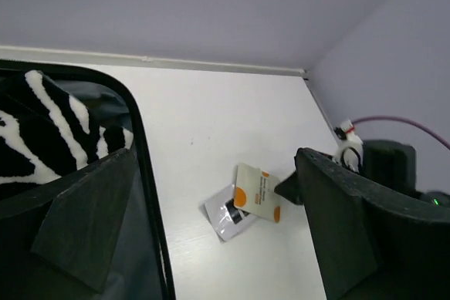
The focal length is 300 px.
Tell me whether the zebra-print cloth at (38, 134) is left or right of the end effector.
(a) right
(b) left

b

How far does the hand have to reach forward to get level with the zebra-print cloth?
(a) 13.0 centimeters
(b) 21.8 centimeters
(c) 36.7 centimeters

a

